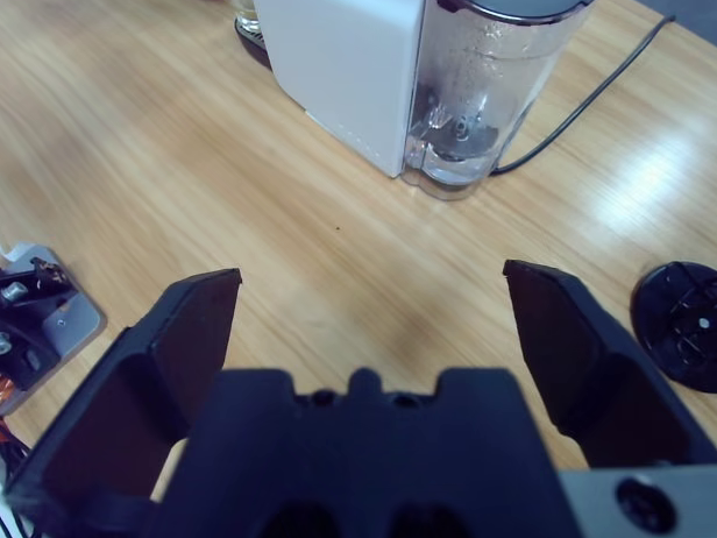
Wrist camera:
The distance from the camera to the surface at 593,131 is three hundred fifty-eight millimetres.
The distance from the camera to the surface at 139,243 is three hundred nineteen millimetres.
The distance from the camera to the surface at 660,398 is sixty-one millimetres.
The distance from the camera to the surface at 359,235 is three hundred eighteen millimetres.
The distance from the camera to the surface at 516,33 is one hundred eighty-three millimetres.
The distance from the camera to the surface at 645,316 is two hundred seventy-seven millimetres.
